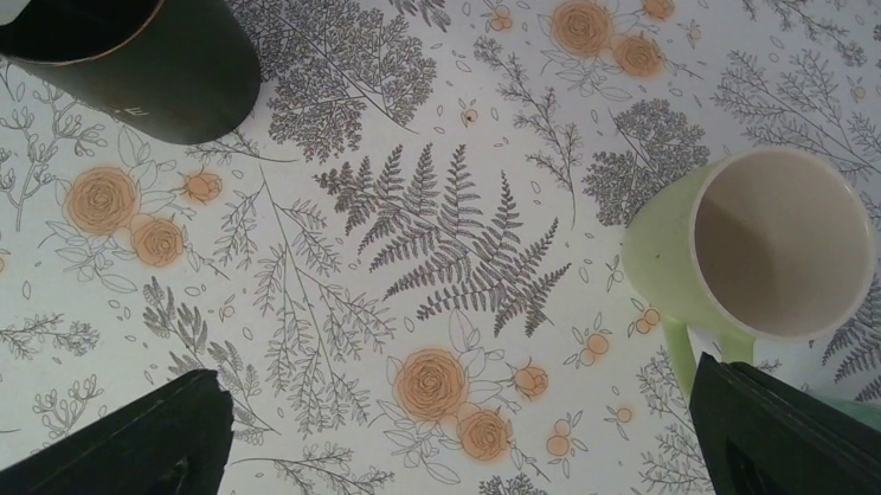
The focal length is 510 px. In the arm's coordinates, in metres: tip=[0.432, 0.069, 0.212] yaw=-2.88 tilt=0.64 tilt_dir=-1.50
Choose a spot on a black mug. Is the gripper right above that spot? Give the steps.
Black mug: at (136, 44)
Spot straight below the gripper: (429, 338)
Error right in the picture ≈ -0.119 m
Error up in the picture ≈ 0.118 m
Picture right, in the arm's axes = (cos(yaw), sin(yaw)) = (cos(-2.88), sin(-2.88)) = (-0.966, -0.259)
Picture up, in the arm's axes = (-sin(yaw), cos(yaw)) = (0.259, -0.966)
Move = error right · picture right + error up · picture up = -0.119 · (-0.966, -0.259) + 0.118 · (0.259, -0.966) = (0.146, -0.083) m
Target = tip + move = (0.432, 0.069) + (0.146, -0.083) = (0.578, -0.014) m
Length of the move = √(0.146² + (-0.083)²) = 0.168 m
Lined up (within 0.02 m)? 0.168 ≥ 0.02, so no
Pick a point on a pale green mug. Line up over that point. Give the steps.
Pale green mug: at (750, 240)
Spot straight below the gripper: (429, 338)
Error right in the picture ≈ 0.172 m
Error up in the picture ≈ 0.051 m
Picture right, in the arm's axes = (cos(yaw), sin(yaw)) = (cos(-2.88), sin(-2.88)) = (-0.966, -0.259)
Picture up, in the arm's axes = (-sin(yaw), cos(yaw)) = (0.259, -0.966)
Move = error right · picture right + error up · picture up = 0.172 · (-0.966, -0.259) + 0.051 · (0.259, -0.966) = (-0.153, -0.094) m
Target = tip + move = (0.432, 0.069) + (-0.153, -0.094) = (0.279, -0.025) m
Length of the move = √((-0.153)² + (-0.094)²) = 0.180 m
Lined up already (within 0.02 m)? 0.180 ≥ 0.02, so no
